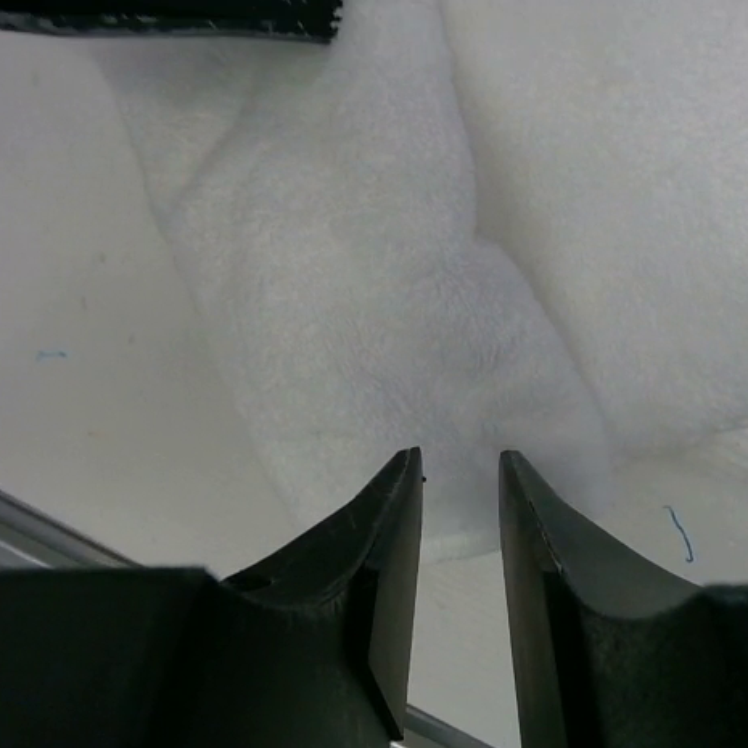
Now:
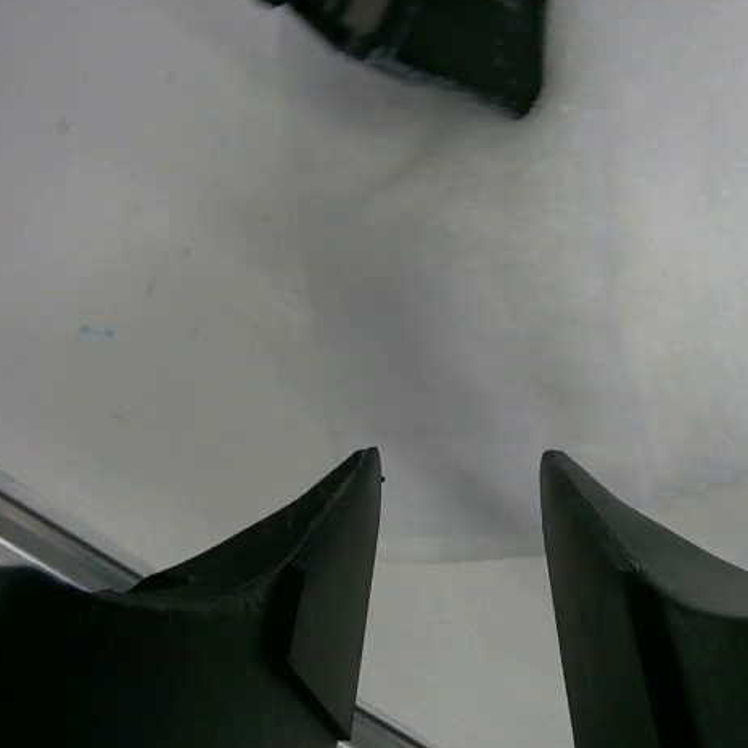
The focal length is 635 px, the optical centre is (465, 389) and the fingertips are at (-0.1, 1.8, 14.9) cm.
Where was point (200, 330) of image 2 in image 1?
[134, 337]
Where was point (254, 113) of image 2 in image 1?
[106, 104]
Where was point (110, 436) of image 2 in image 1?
[88, 452]
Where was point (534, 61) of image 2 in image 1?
out of view
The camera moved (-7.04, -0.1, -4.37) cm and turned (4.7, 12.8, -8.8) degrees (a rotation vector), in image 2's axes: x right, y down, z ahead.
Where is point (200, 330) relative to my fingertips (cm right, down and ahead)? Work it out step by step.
In image 1: (134, 337)
Lens distortion: small
With the camera's turn undone = (134, 337) rotated by (-4.7, -12.8, 8.8) degrees = (-60, 316)
Shift in x = -60 - 200 = -260 px
Pixels from centre = -60 - 465 = -525 px
Depth = (focal length * move right - pixels from centre * move ahead) / shift = (635 * (-7.04) - (-525) * (-4.37)) / (-260) = (-4470.4 - 2294.25) / (-260) = -6764.65 / (-260) = 26.0 cm
Right of the camera = (x - centre x) * depth / focal length = (200 - 465) * 26.0 / 635 = -10.9 cm
Down from the camera = (y - centre y) * depth / focal length = (330 - 389) * 26.0 / 635 = -2.4 cm
Offset = (right, down, depth) - fingertips = (-10.9, -2.4, 26.0) - (-0.1, 1.8, 14.9) = (-10.8, -4.2, 11.1) cm
If I closed now, would that point be between the fingertips? no
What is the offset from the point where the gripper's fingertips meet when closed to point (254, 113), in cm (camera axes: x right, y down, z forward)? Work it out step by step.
In image 1: (106, 104)
Lens distortion: small
With the camera's turn undone = (106, 104) rotated by (-4.7, -12.8, 8.8) degrees = (-37, 56)
Shift in x = -37 - 254 = -291 px
Pixels from centre = -37 - 465 = -502 px
Depth = (focal length * move right - pixels from centre * move ahead) / shift = (635 * (-7.04) - (-502) * (-4.37)) / (-291) = (-4470.4 - 2193.74) / (-291) = -6664.14 / (-291) = 22.9 cm
Right of the camera ~ -7.7 cm
Down from the camera ~ -10.1 cm
Offset = (right, down, depth) - fingertips = (-7.7, -10.1, 22.9) - (-0.1, 1.8, 14.9) = (-7.6, -11.9, 8.0) cm
If I closed now, would that point be between the fingertips? no
